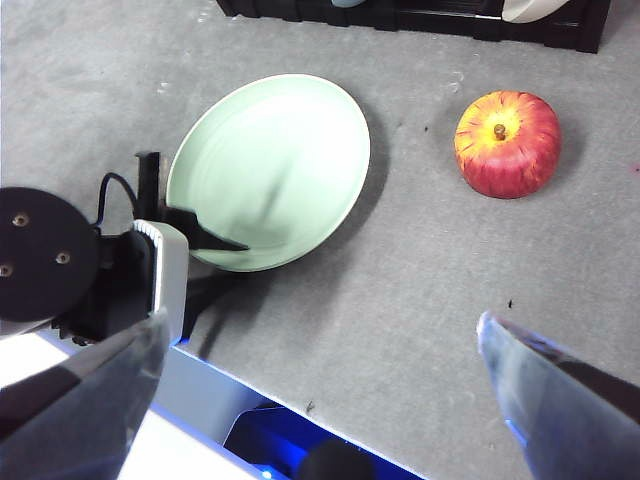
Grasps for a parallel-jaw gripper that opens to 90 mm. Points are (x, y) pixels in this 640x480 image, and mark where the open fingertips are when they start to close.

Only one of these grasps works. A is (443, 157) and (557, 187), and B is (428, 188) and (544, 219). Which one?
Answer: A

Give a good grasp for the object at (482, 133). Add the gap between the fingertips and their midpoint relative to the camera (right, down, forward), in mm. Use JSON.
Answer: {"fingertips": [[441, 155], [576, 149]], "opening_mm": 89, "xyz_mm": [126, -61, 320]}

